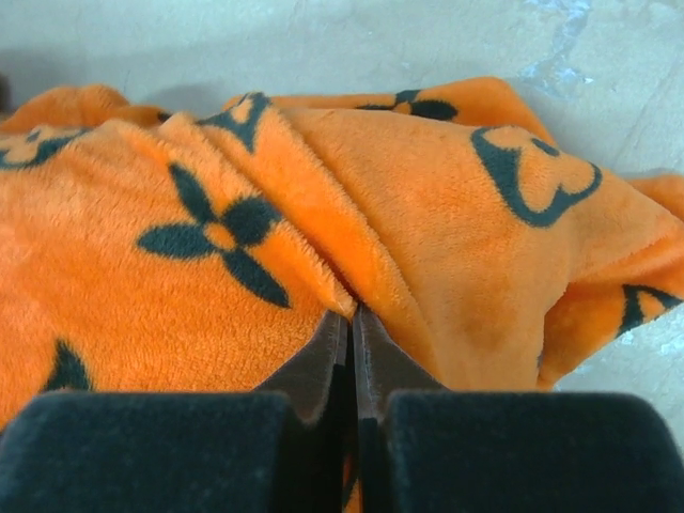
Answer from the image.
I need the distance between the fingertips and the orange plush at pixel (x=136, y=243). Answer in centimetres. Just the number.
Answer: 7.5
